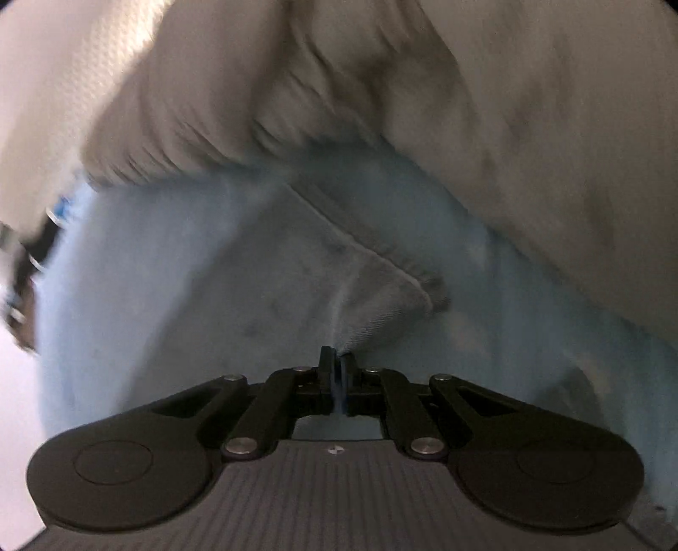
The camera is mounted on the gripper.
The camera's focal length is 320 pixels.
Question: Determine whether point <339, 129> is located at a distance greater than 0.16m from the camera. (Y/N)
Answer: Y.

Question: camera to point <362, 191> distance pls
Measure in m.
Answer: 0.285m.

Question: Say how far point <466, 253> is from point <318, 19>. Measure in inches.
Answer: 7.9in.

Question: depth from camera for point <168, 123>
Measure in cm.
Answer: 29.7cm.

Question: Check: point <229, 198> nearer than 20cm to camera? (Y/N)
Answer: N.

